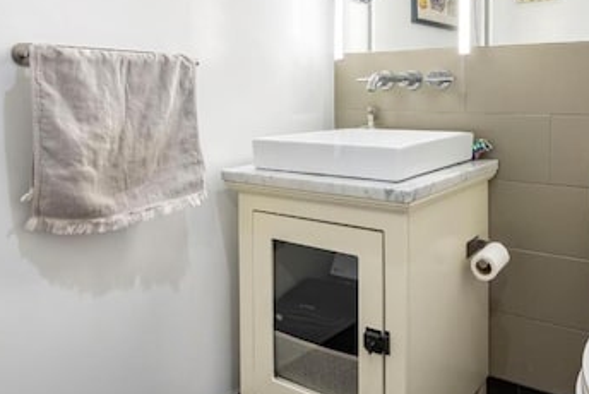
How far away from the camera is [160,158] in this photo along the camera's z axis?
136cm

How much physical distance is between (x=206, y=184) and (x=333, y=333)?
1.72 feet

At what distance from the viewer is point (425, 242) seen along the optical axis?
1332 millimetres

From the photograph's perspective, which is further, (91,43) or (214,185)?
(214,185)

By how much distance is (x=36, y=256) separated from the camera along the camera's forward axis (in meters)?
1.26

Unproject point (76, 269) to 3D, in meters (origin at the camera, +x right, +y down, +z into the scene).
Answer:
(-0.48, 0.16, 1.33)

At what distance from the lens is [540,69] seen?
60.6 inches

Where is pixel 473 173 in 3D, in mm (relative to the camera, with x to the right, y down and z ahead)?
(485, -63, 1476)

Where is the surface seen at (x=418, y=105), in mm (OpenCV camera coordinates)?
(413, -303, 1819)

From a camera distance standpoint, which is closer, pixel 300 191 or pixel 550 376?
pixel 300 191

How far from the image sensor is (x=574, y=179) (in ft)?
4.96

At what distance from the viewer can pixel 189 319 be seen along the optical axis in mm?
1596

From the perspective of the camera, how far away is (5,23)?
3.81 feet

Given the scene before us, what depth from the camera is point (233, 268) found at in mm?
1712

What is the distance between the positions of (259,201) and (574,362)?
40.6 inches

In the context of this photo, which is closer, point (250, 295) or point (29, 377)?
point (29, 377)

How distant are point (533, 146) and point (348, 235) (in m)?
0.65

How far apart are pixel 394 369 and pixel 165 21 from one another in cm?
101

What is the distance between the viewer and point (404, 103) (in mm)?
1856

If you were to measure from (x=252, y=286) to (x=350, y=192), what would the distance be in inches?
18.3

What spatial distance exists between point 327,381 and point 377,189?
56 cm
